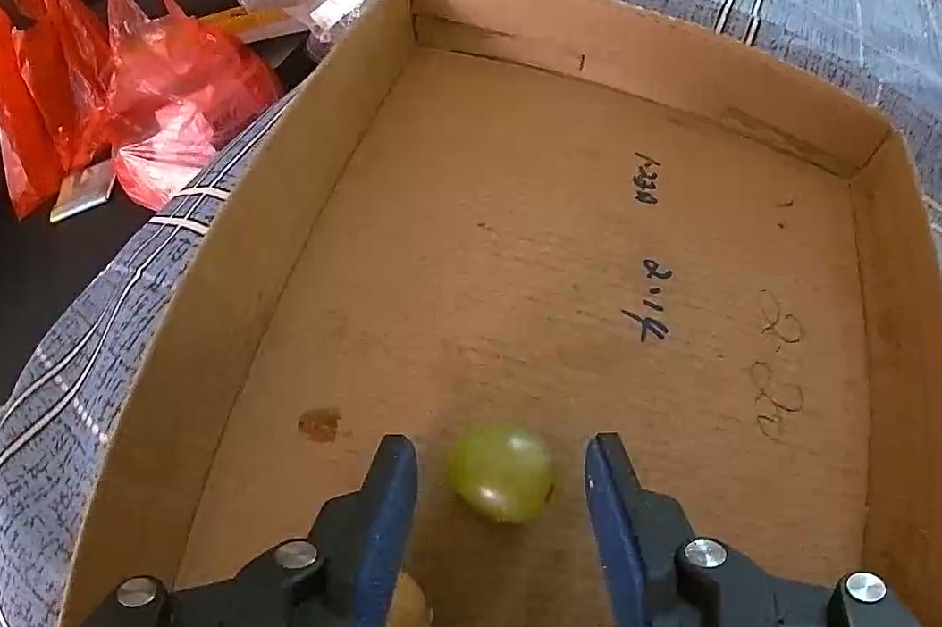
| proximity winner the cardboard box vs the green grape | green grape |
